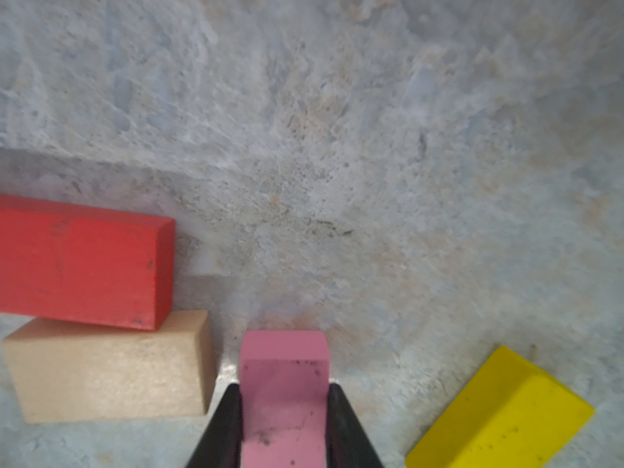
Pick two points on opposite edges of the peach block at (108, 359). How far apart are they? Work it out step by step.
Real span ≈ 3.1 cm
Endpoints: (107, 326), (112, 419)
Span in pixels = √((112 − 107)² + (419 − 326)²) = 93 px
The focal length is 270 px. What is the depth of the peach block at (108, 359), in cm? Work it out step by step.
Depth = focal length × real span ÷ span in pixels = 270 × 3.1 ÷ 93 = 9.0 cm
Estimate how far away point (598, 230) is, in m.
0.09
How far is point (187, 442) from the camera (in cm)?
11.2
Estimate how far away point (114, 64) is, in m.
0.08
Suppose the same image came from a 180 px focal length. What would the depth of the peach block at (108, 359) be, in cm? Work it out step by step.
Depth = focal length × real span ÷ span in pixels = 180 × 3.1 ÷ 93 = 6.0 cm
